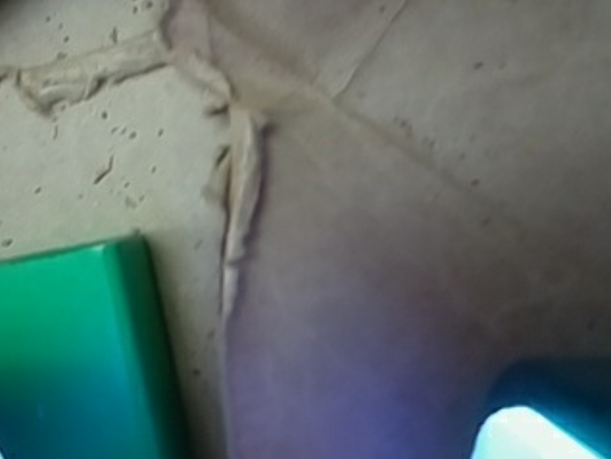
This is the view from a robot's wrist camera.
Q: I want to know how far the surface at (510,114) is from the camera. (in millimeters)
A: about 87 millimeters
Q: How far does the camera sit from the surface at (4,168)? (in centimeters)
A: about 9.0 centimeters
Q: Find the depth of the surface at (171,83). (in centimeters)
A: about 8.9 centimeters
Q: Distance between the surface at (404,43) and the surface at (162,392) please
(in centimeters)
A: about 5.6 centimeters
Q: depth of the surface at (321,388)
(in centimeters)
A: about 8.1 centimeters
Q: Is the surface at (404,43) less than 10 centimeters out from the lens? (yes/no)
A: yes
